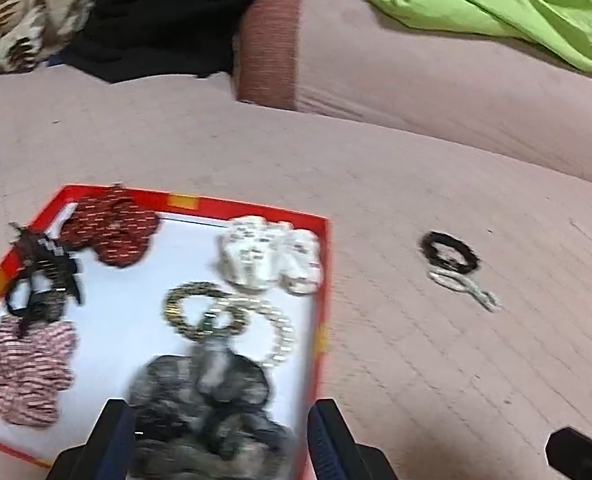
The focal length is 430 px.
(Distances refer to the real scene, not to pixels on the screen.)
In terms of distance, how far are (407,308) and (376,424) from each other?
0.118 metres

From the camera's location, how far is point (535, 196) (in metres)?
0.555

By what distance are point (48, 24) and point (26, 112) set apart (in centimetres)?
23.3

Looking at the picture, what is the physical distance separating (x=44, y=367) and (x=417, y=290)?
12.31 inches

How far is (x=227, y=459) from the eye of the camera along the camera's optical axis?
7.43 inches

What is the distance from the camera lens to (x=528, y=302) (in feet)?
1.299

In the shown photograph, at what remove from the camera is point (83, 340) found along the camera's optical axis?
11.20 inches

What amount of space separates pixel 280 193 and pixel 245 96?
297 millimetres

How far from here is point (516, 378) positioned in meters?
0.325

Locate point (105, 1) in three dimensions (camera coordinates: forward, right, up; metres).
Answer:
(0.656, -0.322, 0.453)

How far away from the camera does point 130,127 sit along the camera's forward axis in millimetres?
542

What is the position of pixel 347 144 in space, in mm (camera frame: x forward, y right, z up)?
(576, 72, 129)

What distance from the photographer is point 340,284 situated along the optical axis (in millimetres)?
378

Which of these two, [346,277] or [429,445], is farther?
[346,277]

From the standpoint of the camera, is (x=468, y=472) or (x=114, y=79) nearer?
(x=468, y=472)

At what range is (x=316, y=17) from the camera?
616mm

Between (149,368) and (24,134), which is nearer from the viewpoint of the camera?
(149,368)
